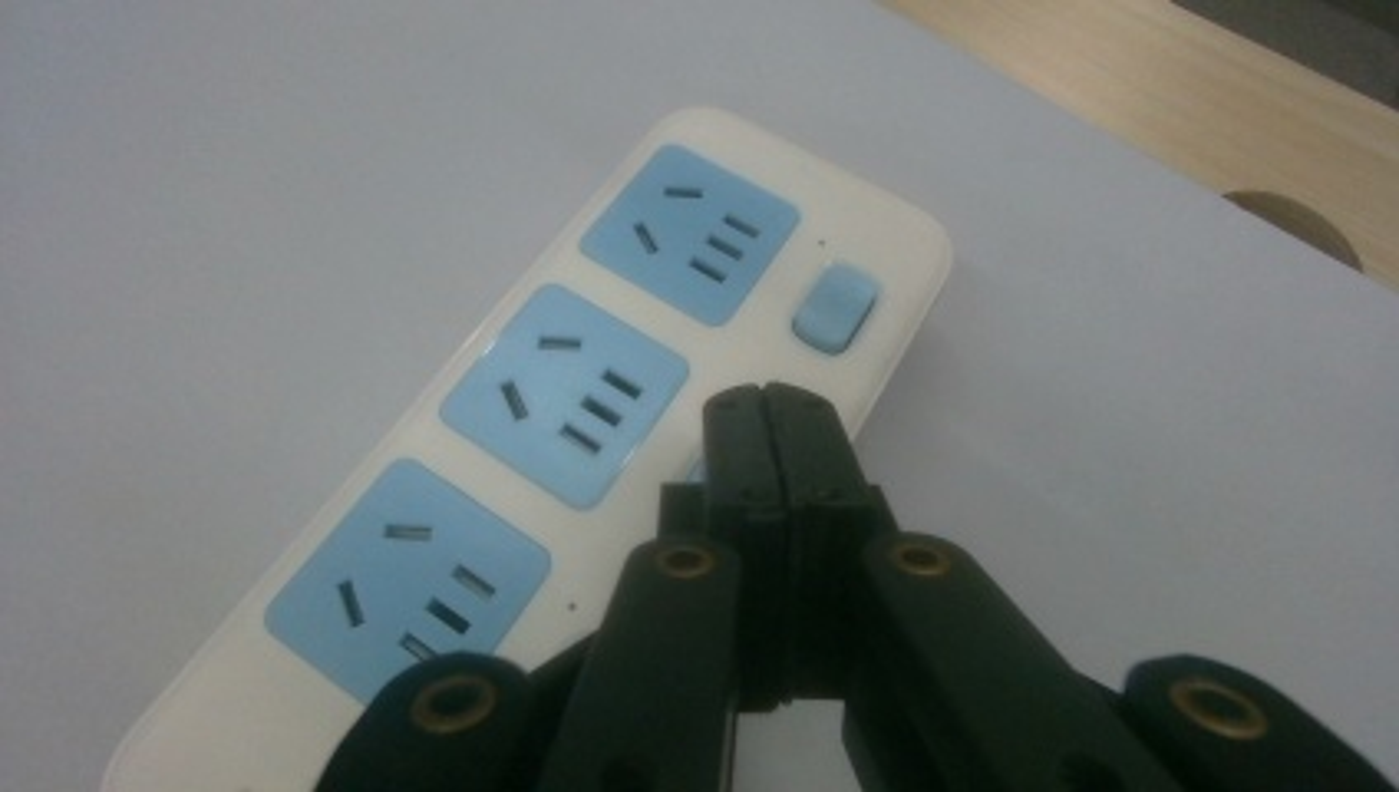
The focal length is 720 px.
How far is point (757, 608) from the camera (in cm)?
7.8
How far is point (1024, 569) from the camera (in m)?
0.153
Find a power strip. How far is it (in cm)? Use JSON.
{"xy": [740, 268], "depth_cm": 14.5}
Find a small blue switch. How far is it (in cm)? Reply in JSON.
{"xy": [833, 311], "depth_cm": 14.0}
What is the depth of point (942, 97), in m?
0.205
